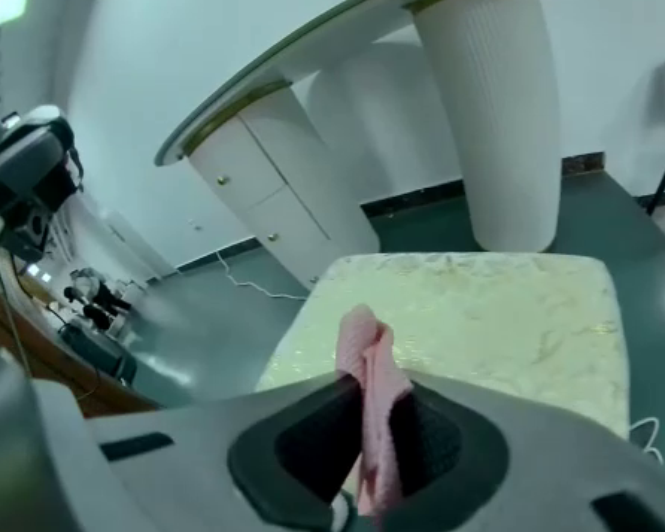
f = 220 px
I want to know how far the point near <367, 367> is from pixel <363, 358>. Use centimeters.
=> 0.6cm.
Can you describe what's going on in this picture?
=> A gripper holds a piece of pink fabric in front of a pale yellow, square-topped surface, in a room with a green floor and white furniture.
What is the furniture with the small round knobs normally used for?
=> It is normally used for storing things inside its drawers or cupboards.
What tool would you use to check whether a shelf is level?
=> A spirit level.
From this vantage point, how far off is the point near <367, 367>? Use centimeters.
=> 10.1cm.
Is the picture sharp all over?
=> No, it's somewhat soft and blurry.
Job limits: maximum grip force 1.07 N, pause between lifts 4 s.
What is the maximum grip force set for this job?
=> 1.07 N
